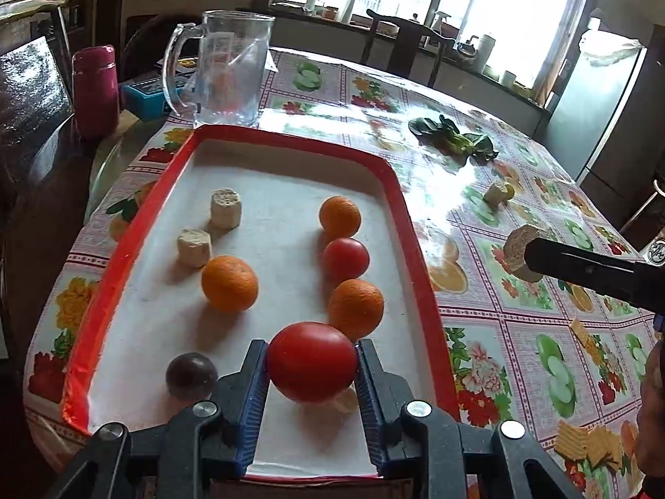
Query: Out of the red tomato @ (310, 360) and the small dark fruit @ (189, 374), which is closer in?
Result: The red tomato, I think.
